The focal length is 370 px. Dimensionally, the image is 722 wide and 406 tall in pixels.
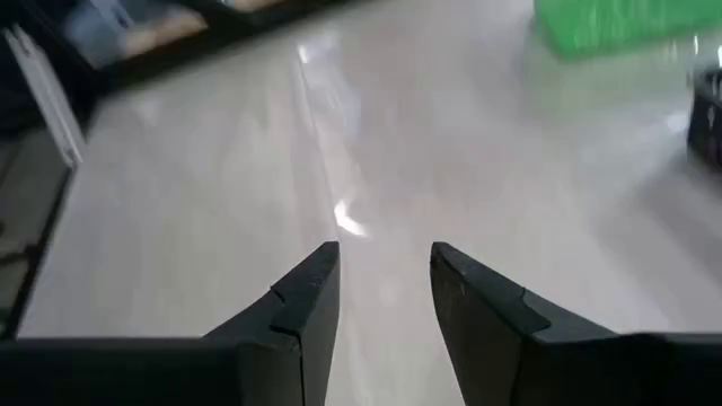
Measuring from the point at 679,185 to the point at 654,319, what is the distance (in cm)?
9.2

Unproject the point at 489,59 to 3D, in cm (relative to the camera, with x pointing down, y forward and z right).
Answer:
(-13.1, 33.9, 12.1)

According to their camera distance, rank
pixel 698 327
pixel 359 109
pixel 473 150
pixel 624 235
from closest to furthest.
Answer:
1. pixel 698 327
2. pixel 624 235
3. pixel 473 150
4. pixel 359 109

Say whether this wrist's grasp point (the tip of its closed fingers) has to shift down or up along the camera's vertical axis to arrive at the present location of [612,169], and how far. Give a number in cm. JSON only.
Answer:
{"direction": "up", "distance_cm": 3.8}

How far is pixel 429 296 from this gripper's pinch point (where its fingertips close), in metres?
0.126

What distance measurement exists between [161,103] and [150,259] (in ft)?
0.772

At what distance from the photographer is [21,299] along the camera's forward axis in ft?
1.007

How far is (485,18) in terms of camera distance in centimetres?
37.8

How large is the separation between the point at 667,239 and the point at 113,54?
641 millimetres

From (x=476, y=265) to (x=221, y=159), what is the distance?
0.311 metres

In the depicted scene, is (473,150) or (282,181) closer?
(473,150)

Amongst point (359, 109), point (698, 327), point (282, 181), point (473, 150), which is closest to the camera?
point (698, 327)

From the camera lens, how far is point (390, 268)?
9.46 inches

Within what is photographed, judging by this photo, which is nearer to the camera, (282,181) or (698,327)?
(698,327)

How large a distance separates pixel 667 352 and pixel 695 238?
23.1cm

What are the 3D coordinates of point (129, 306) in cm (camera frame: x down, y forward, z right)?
(8.1, 27.5, -17.4)

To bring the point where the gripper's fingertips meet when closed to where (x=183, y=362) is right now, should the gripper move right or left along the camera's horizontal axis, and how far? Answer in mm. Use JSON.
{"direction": "left", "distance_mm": 27}

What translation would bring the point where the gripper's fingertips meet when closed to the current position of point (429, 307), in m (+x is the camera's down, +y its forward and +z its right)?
(0.046, 0.111, 0.032)

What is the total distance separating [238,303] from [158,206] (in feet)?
0.473

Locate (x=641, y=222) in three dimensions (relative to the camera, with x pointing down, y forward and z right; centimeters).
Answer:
(1.4, 21.7, 16.9)

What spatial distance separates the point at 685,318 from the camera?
184mm

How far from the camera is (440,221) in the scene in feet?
0.827

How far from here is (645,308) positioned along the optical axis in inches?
7.51

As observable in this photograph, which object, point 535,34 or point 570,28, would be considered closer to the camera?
point 570,28

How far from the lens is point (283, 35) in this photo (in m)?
0.470

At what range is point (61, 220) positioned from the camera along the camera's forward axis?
0.358m

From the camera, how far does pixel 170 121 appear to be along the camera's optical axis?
0.415 metres
